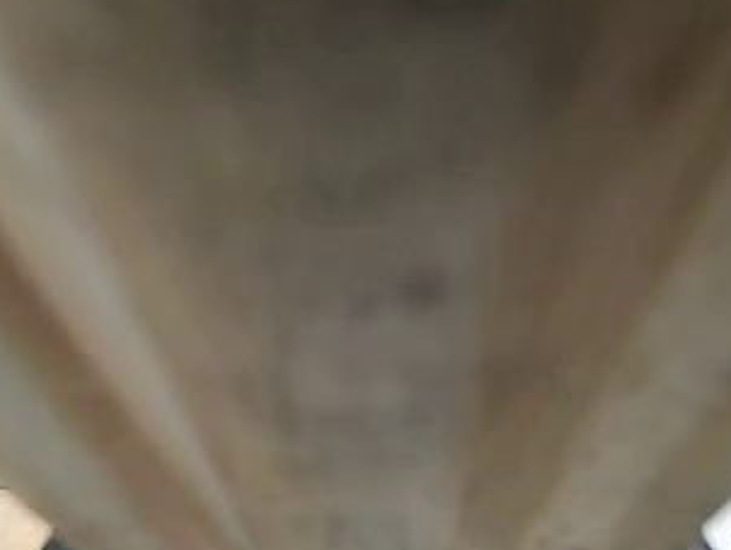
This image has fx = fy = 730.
From the lens, point <110, 275> is about 4 centimeters away.
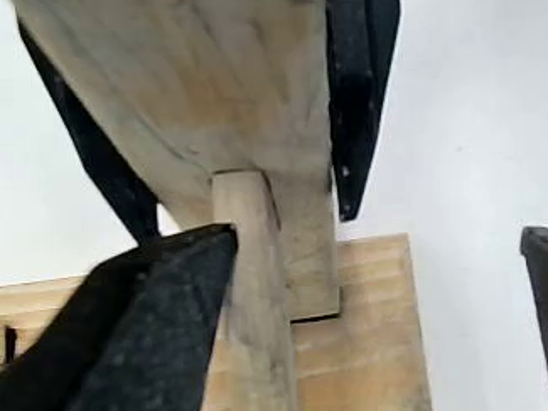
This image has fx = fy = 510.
From the lens, point <386, 394> is about 18 centimeters away.
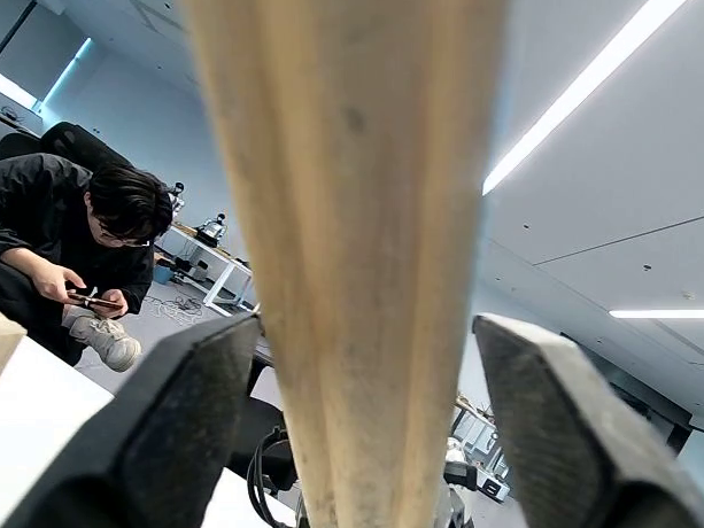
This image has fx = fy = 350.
From the lens, point <154, 370> is about 6 centimeters away.
